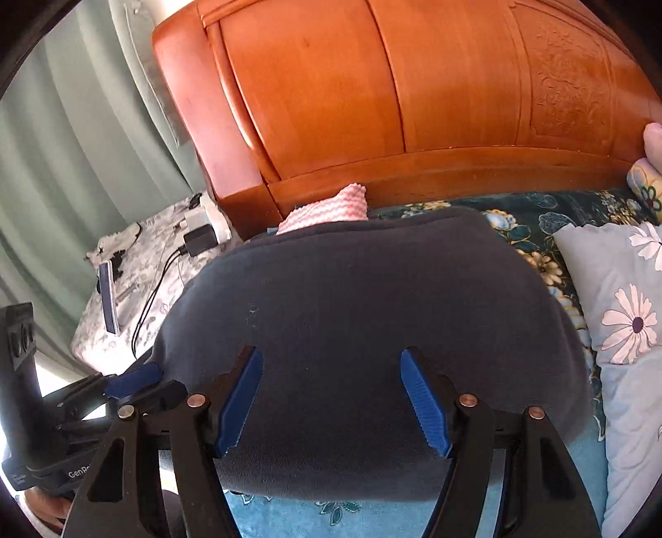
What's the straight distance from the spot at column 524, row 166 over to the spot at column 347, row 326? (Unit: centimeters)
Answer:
53.3 cm.
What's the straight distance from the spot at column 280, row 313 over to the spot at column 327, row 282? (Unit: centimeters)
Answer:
3.7 cm.
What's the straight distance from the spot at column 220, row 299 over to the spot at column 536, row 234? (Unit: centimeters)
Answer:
49.6 cm.
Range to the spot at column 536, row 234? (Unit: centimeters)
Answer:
34.1 cm.
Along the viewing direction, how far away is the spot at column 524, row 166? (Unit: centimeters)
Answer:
37.3 cm.
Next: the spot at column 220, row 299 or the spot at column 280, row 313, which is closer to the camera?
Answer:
The spot at column 280, row 313.
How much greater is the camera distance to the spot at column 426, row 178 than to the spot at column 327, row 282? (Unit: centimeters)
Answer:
28.6 cm.
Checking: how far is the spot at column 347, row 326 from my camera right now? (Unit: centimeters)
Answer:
14.2 cm.
